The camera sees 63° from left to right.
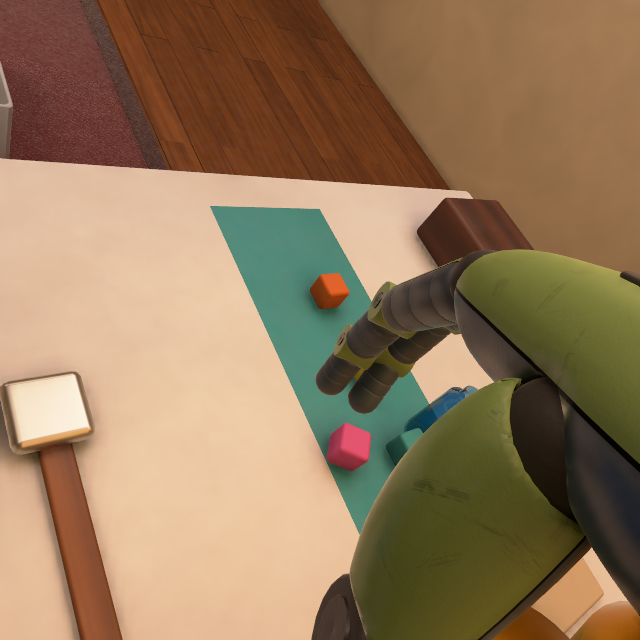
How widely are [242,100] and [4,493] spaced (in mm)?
2325

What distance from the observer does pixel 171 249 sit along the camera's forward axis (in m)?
0.525

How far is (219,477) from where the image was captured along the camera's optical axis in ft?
1.357

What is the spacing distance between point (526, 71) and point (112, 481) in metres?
2.713

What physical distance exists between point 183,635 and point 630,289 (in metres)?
0.362

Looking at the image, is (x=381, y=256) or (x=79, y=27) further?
(x=79, y=27)

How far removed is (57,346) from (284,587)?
0.256 m

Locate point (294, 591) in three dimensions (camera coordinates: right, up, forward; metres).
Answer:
(-0.019, -0.205, 0.391)

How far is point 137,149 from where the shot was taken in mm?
1820

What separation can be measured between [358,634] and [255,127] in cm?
240.2

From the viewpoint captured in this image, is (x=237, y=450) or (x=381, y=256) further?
(x=381, y=256)

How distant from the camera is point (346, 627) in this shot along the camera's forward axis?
3.73 inches

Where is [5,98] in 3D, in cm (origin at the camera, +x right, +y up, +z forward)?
(-78.9, 55.6, 130.2)

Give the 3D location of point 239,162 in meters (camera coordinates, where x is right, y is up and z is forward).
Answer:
(-0.325, 0.636, 2.096)

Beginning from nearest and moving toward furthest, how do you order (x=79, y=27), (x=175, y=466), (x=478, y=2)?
(x=175, y=466) → (x=79, y=27) → (x=478, y=2)

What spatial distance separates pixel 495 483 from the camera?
0.075 meters

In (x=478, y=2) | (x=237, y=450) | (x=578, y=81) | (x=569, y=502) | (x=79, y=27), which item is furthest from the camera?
(x=478, y=2)

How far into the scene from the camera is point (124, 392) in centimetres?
41.6

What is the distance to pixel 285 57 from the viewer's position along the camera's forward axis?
2.830m

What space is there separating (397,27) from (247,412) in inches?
125.51

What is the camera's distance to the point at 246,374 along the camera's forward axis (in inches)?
18.98

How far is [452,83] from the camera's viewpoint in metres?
2.794
